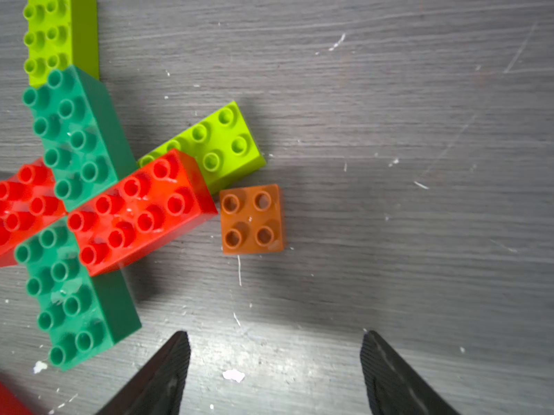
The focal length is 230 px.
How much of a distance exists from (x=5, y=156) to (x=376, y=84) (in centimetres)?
26.3

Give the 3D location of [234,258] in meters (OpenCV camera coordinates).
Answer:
(-0.025, 0.028, 0.139)

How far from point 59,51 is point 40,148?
0.066 m

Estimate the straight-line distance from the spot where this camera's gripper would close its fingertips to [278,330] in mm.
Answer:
39

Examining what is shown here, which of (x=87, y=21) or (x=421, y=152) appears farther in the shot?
(x=87, y=21)

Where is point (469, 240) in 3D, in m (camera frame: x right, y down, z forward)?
(0.098, 0.016, 0.117)

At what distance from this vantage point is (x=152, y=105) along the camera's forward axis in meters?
0.154

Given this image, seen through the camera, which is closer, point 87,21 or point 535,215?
point 535,215

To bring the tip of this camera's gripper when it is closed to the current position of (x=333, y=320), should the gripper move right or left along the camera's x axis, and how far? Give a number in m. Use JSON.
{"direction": "right", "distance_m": 0.029}

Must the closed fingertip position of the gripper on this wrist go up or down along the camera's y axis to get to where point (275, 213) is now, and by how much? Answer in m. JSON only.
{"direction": "up", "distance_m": 0.049}

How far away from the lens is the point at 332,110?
0.437 ft

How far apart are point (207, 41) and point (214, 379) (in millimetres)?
194

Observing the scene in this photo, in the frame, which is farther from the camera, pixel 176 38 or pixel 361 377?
pixel 176 38

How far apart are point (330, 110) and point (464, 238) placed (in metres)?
0.094

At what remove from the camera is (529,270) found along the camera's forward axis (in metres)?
0.111

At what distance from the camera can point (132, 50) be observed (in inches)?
6.27

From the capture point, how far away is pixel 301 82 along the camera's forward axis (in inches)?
5.41

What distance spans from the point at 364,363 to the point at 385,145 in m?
0.099

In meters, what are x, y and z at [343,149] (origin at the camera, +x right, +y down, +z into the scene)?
(0.037, -0.030, 0.131)

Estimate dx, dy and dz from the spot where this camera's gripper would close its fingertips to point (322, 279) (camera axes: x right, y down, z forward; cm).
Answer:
(2.4, -1.4, 3.4)

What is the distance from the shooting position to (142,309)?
0.148m

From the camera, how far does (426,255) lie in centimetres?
12.0

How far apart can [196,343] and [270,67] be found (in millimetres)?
161

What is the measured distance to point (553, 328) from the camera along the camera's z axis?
0.354 ft

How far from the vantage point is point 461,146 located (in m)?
0.120
